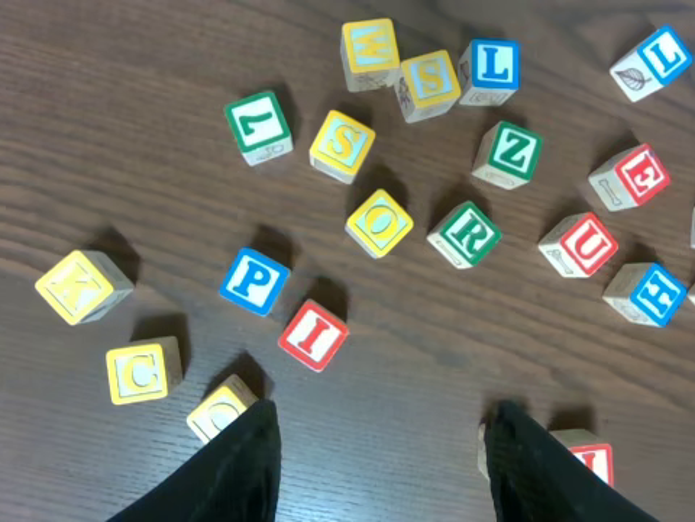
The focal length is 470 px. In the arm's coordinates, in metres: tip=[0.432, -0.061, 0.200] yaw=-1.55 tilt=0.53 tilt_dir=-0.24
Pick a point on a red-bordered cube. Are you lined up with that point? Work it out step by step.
Red-bordered cube: pixel (313, 335)
Going straight down, the gripper lands at: (332, 337)
Gap right in the picture ≈ -0.011 m
Gap up in the picture ≈ 0.000 m
Picture right, in the arm's axes = (cos(yaw), sin(yaw)) = (cos(-1.55), sin(-1.55)) = (0.021, -1.000)
Picture up, in the arm's axes = (-sin(yaw), cos(yaw)) = (1.000, 0.021)
Move = gap right * picture right + gap up * picture up = -0.011 * (0.021, -1.000) + 0.000 * (1.000, 0.021) = (0.000, 0.011) m
Target = tip + move = (0.432, -0.061) + (0.000, 0.011) = (0.432, -0.050) m
Distance to move = sqrt(0.000^2 + 0.011^2) = 0.011 m
Lined up (within 0.02 m)? 0.011 < 0.02, so yes
